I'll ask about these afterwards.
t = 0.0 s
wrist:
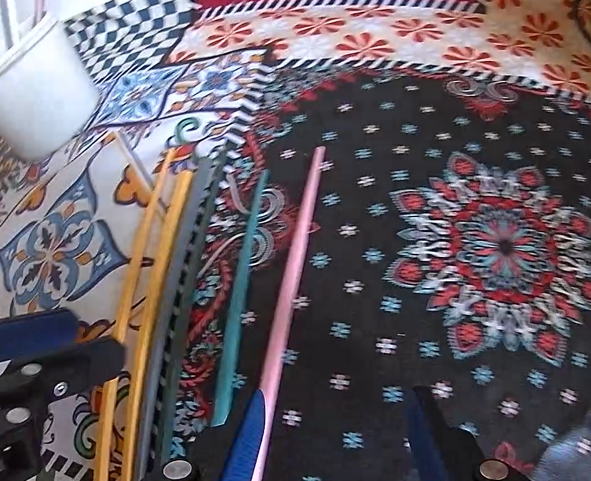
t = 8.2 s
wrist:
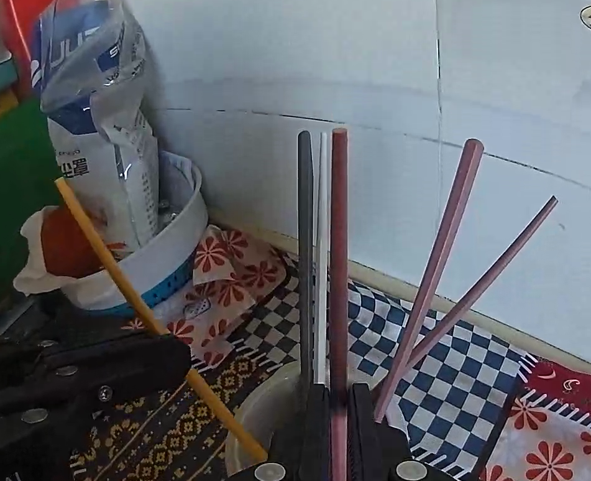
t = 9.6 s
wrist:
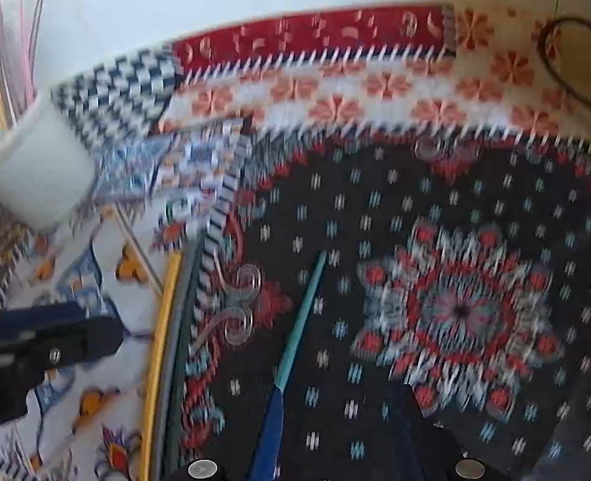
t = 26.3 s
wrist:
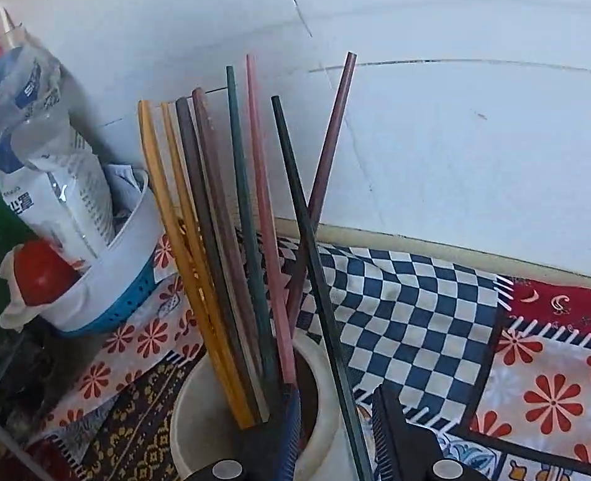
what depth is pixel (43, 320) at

35.1cm.

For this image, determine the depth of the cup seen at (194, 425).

17.7cm.

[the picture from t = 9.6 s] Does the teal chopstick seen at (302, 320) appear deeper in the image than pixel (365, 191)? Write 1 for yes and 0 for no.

0

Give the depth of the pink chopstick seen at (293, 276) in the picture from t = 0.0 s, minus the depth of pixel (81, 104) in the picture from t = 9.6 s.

-22.4cm.

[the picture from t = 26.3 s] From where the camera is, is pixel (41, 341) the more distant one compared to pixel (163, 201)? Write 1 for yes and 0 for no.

1

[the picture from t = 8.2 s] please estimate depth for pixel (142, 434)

28.2cm.

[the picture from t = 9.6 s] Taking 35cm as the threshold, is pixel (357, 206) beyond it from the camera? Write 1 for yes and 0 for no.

0

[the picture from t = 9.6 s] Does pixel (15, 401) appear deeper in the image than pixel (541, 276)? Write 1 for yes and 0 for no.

0

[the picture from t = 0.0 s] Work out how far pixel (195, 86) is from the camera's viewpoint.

24.7cm.

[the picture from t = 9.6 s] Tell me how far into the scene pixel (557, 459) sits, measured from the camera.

11.9cm.

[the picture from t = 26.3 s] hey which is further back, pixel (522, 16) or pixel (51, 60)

Pixel (51, 60).

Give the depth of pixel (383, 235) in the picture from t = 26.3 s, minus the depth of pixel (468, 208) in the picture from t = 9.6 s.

6.3cm.

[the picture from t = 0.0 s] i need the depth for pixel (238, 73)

24.6cm.

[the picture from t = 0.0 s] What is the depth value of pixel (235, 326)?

15.3cm.

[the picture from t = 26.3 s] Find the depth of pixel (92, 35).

25.8cm.

